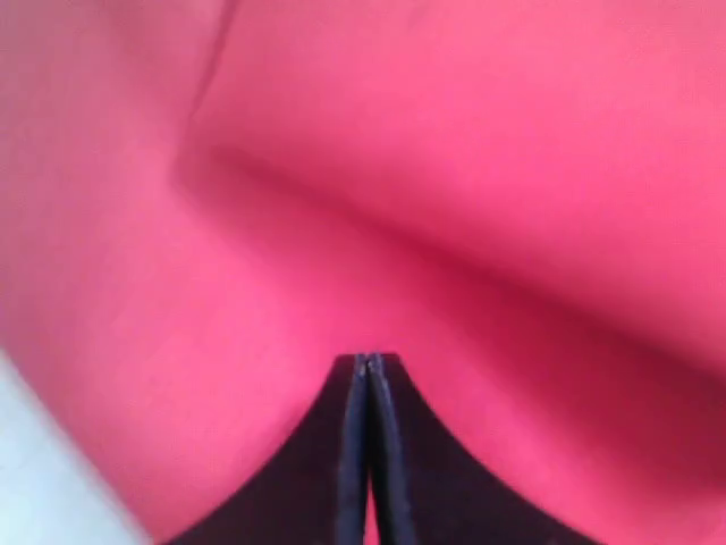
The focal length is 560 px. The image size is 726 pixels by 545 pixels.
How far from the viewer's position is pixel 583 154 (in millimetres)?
128

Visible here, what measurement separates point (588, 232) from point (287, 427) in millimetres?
87

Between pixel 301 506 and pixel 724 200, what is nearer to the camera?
pixel 301 506

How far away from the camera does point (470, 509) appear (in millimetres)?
65

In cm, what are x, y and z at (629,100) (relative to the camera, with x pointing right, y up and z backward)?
(6.0, 3.3, -12.6)

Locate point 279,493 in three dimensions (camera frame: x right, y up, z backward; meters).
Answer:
(-0.010, -0.030, -0.068)

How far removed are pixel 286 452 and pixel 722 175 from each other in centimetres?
10.8

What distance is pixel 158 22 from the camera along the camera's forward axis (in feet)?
0.499

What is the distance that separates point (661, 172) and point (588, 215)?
1.8cm

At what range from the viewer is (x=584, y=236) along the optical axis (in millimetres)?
129

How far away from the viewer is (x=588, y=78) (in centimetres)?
12.8

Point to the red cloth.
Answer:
(454, 135)

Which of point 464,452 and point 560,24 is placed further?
point 560,24

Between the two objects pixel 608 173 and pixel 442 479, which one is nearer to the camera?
pixel 442 479

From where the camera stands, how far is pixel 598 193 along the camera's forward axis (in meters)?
0.128

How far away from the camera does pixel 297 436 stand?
0.083m

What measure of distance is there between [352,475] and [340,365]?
0.119 ft

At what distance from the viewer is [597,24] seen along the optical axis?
0.416 ft
